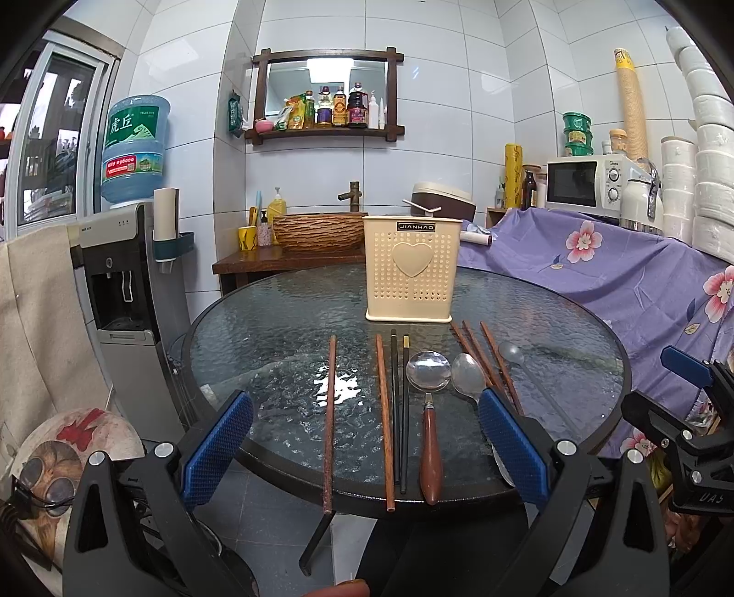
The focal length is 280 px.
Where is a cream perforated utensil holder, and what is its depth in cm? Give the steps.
Location: (411, 256)
Edges: (408, 321), (412, 217)
Span in pixels = sqrt((412 - 408)^2 + (321 - 217)^2) = 104 px
Physical span: about 15.6 cm
Depth = focal length * physical span / span in pixels = 280 * 15.6 / 104 = 42.0 cm
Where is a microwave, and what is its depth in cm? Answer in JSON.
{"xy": [590, 185], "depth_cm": 75.0}
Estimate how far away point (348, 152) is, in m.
1.241
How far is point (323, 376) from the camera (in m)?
0.292
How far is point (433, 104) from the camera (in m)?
1.182
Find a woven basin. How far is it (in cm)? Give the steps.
Location: (307, 233)
Edges: (319, 213), (321, 252)
Span in pixels = sqrt((321 - 319)^2 + (252 - 213)^2) = 39 px
Physical span: about 13.9 cm
Depth = focal length * physical span / span in pixels = 280 * 13.9 / 39 = 99.8 cm
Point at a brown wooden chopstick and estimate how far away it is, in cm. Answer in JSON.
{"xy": [378, 339], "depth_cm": 35.9}
